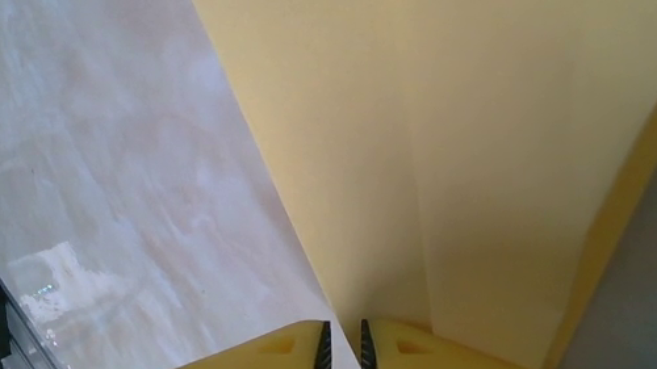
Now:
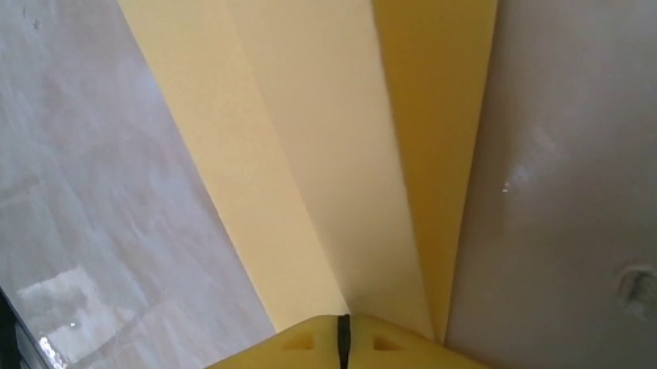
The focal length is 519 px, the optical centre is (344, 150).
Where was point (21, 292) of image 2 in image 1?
[12, 267]
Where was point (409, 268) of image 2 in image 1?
[542, 307]
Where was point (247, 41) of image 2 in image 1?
[355, 38]
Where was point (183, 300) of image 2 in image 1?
[227, 305]
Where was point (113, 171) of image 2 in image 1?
[148, 161]
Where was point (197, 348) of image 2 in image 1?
hidden
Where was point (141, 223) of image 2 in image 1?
[179, 220]
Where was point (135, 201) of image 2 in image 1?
[175, 196]
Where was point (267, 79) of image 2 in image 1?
[377, 83]
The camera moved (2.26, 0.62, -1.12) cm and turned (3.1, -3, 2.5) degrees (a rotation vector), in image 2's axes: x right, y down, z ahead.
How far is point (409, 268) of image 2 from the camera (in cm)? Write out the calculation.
In image 1: (542, 307)
Lens distortion: small
Without the rotation = (542, 307) rotated by (-3.1, 3, -2.5) degrees = (585, 332)
Parallax in x = 585 - 409 = 176 px
Pixels from centre = 585 - 344 = 241 px
Depth = (focal length * move right - pixels from centre * move ahead) / parallax = (519 * 2.26 - 241 * (-1.12)) / 176 = (1172.94 - (-269.92)) / 176 = 1442.86 / 176 = 8.2 cm
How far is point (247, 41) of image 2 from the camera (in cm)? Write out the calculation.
In image 1: (355, 38)
Lens distortion: small
Without the rotation = (355, 38) rotated by (-3.1, 3, -2.5) degrees = (378, 66)
Parallax in x = 378 - 247 = 131 px
Pixels from centre = 378 - 344 = 34 px
Depth = (focal length * move right - pixels from centre * move ahead) / parallax = (519 * 2.26 - 34 * (-1.12)) / 131 = (1172.94 - (-38.08)) / 131 = 1211.02 / 131 = 9.2 cm
